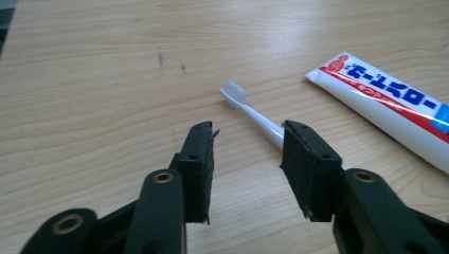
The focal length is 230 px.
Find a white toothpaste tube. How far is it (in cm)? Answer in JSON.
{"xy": [410, 115], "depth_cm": 16.9}
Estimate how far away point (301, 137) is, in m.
0.09
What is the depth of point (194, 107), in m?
0.20
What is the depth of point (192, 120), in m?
0.19
